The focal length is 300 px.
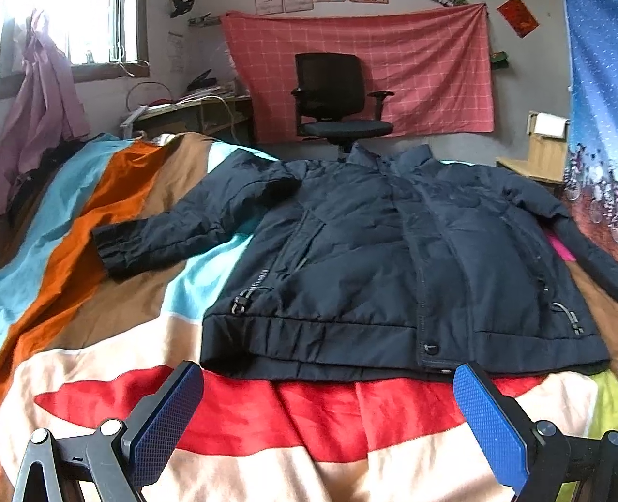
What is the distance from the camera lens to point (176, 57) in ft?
4.80

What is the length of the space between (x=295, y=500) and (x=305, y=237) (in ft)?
0.87

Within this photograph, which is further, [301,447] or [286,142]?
[286,142]

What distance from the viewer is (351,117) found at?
6.286 ft

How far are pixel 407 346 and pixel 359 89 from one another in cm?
196.2

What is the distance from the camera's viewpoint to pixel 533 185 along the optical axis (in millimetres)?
444

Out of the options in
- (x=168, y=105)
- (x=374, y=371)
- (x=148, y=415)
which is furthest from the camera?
(x=168, y=105)

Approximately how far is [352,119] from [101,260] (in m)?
1.67

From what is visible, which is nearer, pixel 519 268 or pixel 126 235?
pixel 519 268

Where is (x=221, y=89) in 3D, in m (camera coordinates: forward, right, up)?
(1.607, -0.548, 1.011)

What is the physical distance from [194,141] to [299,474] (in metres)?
0.87

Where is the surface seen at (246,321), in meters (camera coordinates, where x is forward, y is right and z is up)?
(0.238, -0.052, -0.057)

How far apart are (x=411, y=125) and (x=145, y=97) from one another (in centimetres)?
176.3

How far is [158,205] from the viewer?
625mm

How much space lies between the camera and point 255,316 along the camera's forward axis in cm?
24.0

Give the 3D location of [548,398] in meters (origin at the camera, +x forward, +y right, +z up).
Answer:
(0.176, 0.213, -0.126)

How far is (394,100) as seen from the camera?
189.7 cm

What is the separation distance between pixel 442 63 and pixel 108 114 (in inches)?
83.41

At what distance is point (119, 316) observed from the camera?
33.1cm

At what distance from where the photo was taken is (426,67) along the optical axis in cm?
175.3

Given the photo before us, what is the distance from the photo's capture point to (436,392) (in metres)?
0.22

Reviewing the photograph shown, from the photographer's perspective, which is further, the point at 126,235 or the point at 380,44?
the point at 380,44

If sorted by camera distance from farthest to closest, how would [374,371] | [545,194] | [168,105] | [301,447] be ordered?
[168,105], [545,194], [374,371], [301,447]
